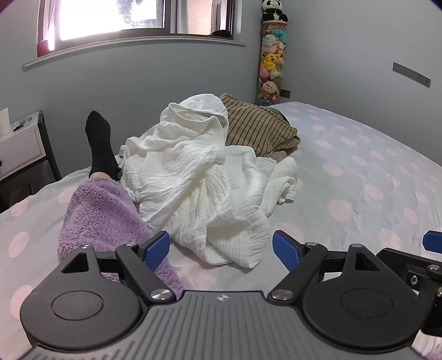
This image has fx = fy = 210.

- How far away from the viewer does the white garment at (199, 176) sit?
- Approximately 33.5 centimetres.
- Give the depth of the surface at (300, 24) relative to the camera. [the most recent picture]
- Approximately 144.6 centimetres.
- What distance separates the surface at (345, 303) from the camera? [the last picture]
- Approximately 4.9 centimetres.
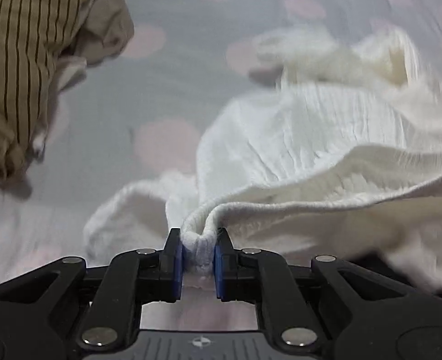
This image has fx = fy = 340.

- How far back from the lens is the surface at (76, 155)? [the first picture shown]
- Approximately 103.1 centimetres.
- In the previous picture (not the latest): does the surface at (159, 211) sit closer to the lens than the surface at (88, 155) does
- Yep.
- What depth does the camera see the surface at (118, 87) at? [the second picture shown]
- Approximately 36.2 centimetres.
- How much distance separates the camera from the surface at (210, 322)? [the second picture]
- Approximately 22.8 centimetres.
